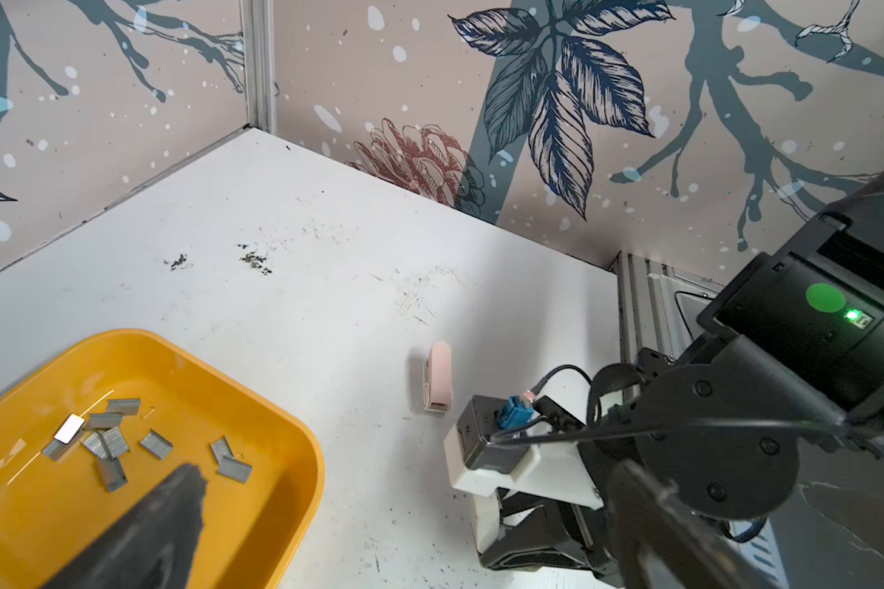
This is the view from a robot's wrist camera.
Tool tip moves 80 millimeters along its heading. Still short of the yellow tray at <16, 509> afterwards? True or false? true
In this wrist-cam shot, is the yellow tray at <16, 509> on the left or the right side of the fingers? left
